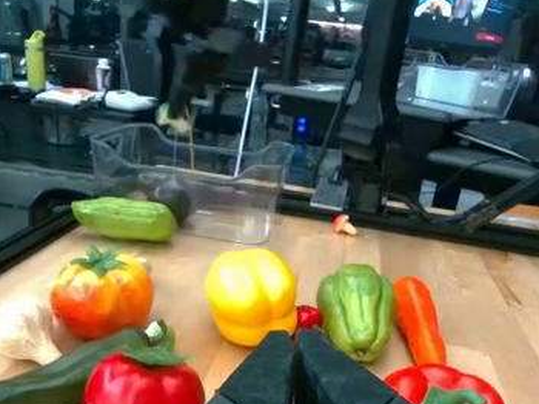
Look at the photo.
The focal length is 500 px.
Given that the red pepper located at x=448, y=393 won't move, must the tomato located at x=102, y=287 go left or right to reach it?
right
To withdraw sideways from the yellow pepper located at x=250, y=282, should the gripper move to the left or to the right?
right
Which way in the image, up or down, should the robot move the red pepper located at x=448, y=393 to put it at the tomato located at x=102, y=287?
up
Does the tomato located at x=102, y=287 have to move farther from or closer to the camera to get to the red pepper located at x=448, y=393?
closer
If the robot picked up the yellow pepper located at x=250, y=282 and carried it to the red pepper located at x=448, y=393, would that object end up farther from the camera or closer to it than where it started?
closer
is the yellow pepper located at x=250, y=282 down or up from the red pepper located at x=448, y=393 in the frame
up
